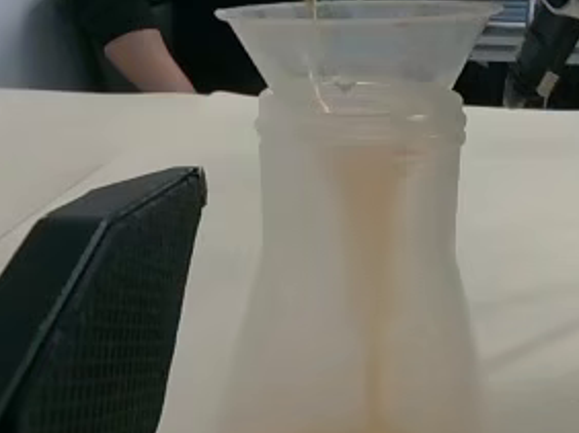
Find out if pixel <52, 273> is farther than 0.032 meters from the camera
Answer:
yes
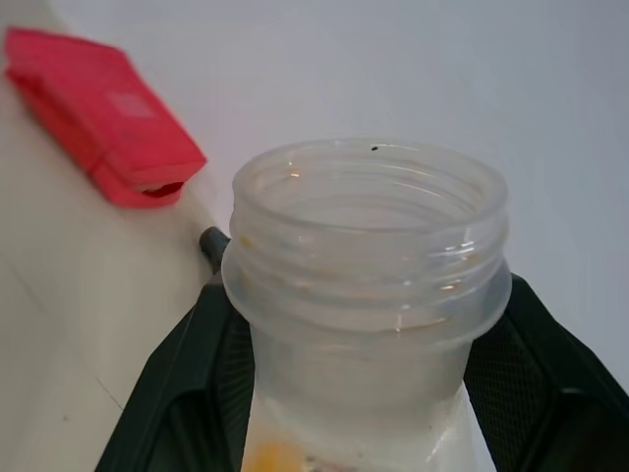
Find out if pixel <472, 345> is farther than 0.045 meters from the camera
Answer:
yes
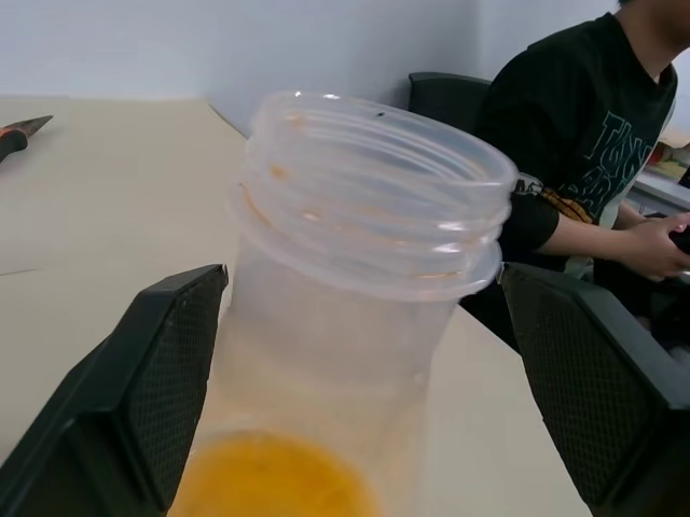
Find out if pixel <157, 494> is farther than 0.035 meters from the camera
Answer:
yes
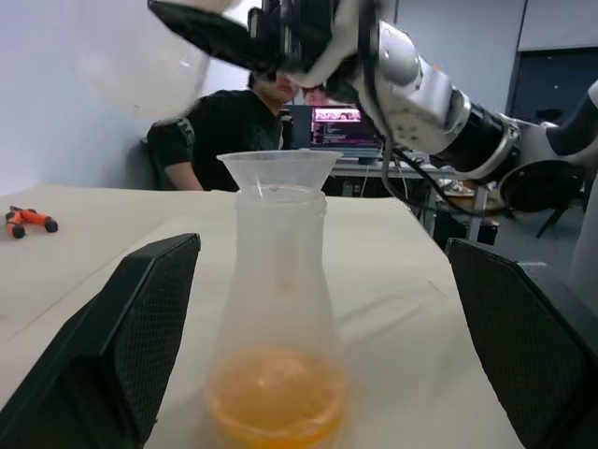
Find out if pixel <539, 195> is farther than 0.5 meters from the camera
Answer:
no
